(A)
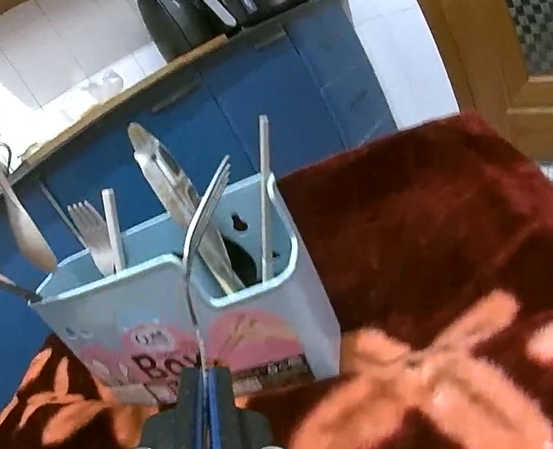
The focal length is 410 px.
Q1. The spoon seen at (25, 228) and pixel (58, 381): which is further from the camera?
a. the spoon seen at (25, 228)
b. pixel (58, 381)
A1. b

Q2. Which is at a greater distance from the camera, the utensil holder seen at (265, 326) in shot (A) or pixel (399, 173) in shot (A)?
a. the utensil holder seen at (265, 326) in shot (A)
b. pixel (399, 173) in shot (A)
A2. b

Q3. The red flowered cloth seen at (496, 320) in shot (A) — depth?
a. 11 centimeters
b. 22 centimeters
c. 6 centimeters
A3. b

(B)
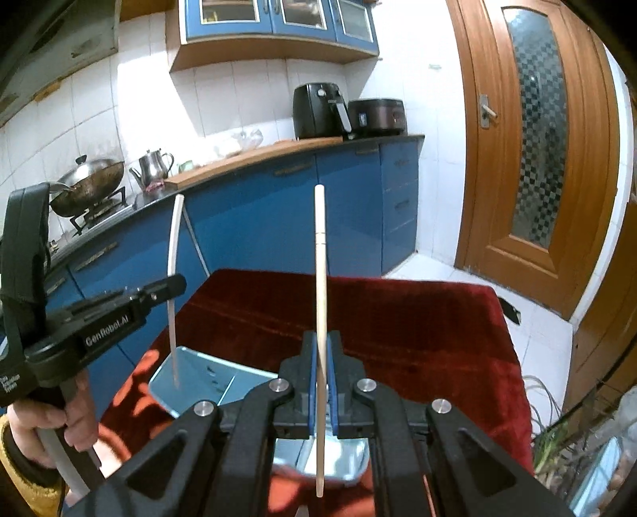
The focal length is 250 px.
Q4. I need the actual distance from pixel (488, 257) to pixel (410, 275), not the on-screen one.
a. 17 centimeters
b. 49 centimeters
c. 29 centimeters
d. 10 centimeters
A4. b

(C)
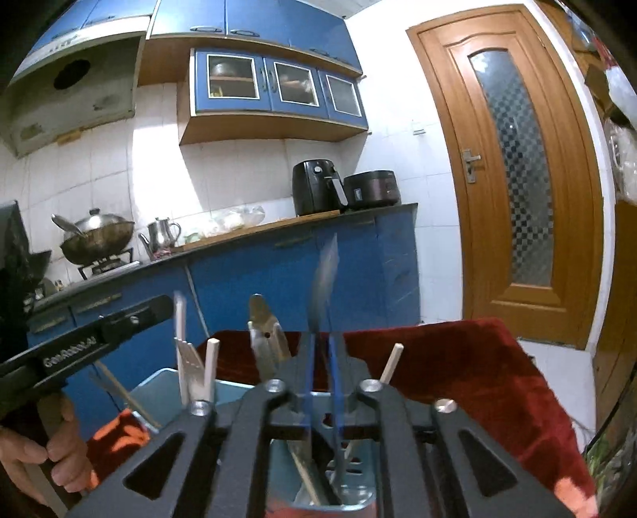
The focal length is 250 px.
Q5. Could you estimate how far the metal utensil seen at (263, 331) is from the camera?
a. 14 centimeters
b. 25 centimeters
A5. a

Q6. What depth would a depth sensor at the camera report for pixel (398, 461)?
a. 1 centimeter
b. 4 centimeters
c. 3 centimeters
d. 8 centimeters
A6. b

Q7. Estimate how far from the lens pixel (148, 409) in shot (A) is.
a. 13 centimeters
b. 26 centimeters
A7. b

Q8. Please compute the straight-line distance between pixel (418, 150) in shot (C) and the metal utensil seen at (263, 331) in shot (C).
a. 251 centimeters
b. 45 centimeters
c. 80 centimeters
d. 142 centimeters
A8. d

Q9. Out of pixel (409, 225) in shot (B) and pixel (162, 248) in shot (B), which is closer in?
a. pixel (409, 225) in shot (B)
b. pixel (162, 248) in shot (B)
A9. b

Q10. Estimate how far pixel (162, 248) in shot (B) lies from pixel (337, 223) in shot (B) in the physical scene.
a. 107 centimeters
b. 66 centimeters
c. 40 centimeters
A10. b

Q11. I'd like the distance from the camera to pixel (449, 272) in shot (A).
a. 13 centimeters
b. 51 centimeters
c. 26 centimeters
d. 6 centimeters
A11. c

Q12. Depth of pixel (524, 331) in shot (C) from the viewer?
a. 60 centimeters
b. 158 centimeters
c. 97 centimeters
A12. c

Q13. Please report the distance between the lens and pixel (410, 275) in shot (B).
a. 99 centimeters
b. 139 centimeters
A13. b

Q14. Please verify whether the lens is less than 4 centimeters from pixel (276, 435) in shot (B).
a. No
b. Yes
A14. a

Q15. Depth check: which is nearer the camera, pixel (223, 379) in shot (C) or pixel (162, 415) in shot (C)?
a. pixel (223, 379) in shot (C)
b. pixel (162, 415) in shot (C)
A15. b

